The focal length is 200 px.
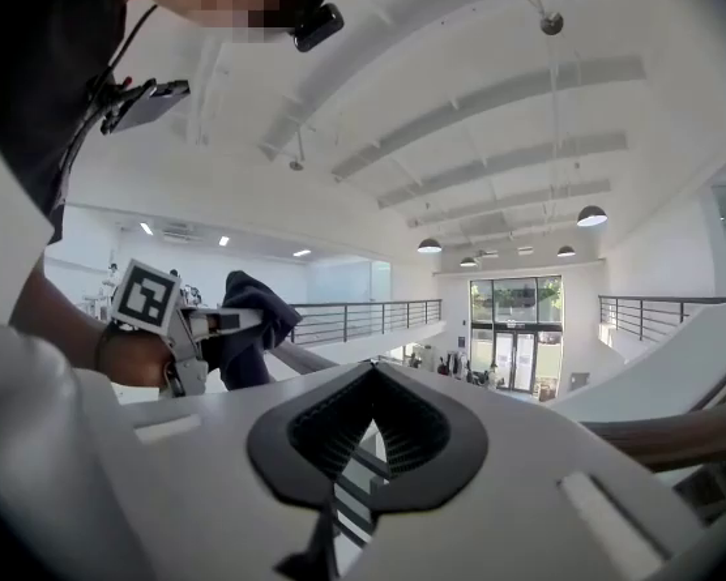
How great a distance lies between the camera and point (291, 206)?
2907mm

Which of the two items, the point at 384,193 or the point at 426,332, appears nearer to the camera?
the point at 384,193

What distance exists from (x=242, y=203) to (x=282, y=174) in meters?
0.819

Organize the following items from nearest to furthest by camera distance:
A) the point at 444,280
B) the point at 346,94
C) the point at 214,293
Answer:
the point at 346,94, the point at 214,293, the point at 444,280

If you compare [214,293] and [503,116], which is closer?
[503,116]

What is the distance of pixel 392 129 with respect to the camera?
7.080ft

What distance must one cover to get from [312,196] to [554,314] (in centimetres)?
689.2

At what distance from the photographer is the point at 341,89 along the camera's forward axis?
132.9cm

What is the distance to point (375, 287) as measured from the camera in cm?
544.8

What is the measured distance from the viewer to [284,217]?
9.303 ft

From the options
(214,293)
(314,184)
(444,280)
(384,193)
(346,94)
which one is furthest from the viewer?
(444,280)

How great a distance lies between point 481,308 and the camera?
5.814 m

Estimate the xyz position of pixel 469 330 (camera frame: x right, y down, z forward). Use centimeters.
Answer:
(348.9, 139.2, 601.4)

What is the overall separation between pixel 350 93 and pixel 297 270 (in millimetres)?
6293

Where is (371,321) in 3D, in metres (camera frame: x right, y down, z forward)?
(0.202, 0.767, 4.824)

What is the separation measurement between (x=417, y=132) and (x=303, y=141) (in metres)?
1.630

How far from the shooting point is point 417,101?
164.5 cm

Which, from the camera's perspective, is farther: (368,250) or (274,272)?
(274,272)

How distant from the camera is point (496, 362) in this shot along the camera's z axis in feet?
17.916

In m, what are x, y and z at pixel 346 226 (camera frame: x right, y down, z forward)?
(-0.325, -1.229, 3.697)

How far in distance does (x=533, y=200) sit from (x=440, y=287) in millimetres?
4132

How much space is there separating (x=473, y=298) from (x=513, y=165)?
179.76 inches

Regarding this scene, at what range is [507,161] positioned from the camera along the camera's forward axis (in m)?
2.247
